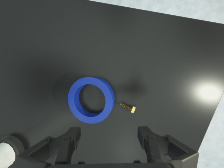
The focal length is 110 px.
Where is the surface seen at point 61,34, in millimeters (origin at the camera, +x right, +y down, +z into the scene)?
(-124, -121, 278)

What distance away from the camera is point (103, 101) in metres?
0.274

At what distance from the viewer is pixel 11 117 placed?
0.337 metres

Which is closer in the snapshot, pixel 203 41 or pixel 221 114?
pixel 203 41

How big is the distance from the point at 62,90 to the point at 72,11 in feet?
0.633

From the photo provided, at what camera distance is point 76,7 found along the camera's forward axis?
0.264 metres

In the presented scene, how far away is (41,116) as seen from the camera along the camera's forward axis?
0.315 metres

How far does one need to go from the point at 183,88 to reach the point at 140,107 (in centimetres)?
9.7

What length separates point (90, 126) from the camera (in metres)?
0.288

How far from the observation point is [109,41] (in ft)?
0.844

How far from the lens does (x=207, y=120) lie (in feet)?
0.767

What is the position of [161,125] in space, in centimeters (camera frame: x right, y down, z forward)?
(11.1, 9.4, 25.3)

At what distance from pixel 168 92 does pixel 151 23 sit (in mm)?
150

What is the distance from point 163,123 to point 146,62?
5.49 inches

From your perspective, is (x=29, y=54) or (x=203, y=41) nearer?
(x=203, y=41)

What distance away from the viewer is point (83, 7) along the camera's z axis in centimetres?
26.1

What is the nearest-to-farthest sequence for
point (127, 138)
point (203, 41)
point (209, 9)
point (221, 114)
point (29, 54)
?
1. point (203, 41)
2. point (127, 138)
3. point (29, 54)
4. point (209, 9)
5. point (221, 114)
